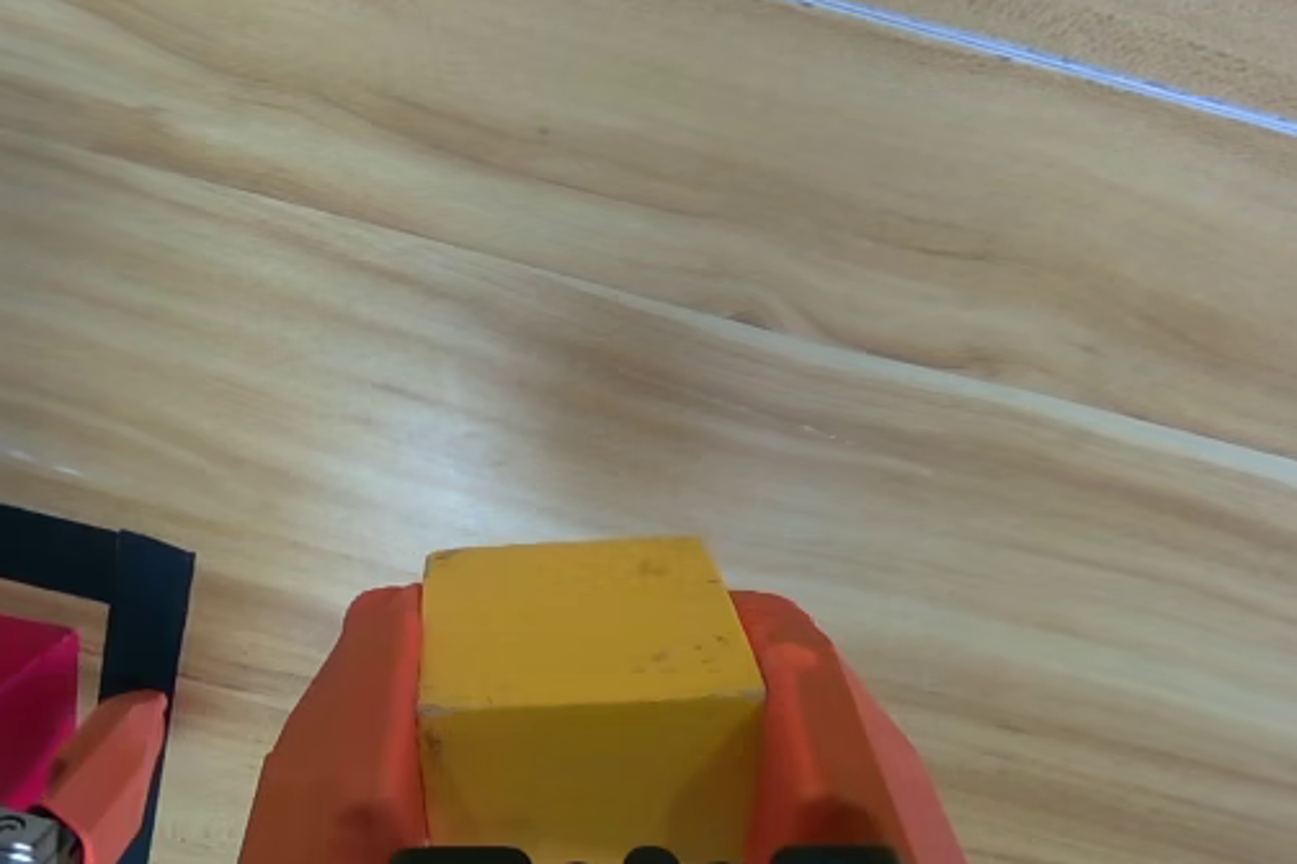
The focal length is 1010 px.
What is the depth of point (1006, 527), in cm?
24.1
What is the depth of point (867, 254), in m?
0.224
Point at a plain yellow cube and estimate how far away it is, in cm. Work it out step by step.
Pixel: (591, 702)
Opposite edges: (419, 719), (761, 699)
Size in the image = √((761 - 419)² + (719 - 699)²) = 343 px
True size ≈ 3.9 cm
Distance = focal length · true size / size in the image = 1010 · 3.9 / 343 = 11.5 cm
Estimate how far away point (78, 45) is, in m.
0.219
